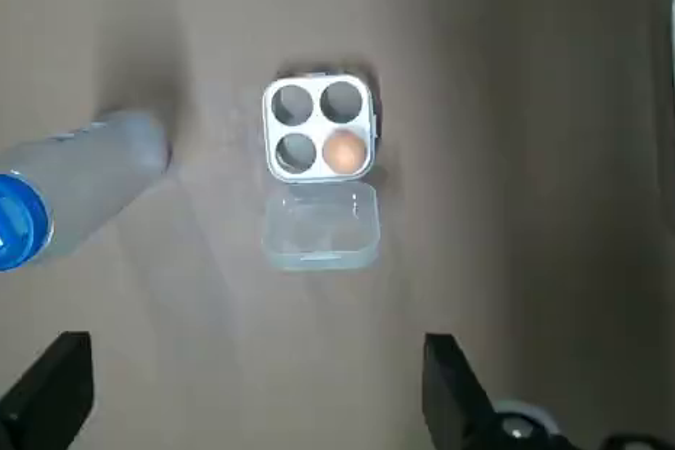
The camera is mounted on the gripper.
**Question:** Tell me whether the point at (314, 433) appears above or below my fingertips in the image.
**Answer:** The point at (314, 433) appears below the fingertips in the image.

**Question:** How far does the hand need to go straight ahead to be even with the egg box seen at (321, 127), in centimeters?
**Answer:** Estimated 39.7 cm.

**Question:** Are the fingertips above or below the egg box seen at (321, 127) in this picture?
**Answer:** The fingertips appear below the egg box seen at (321, 127) in the picture.

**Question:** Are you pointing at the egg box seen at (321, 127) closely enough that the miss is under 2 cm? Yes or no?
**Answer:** No

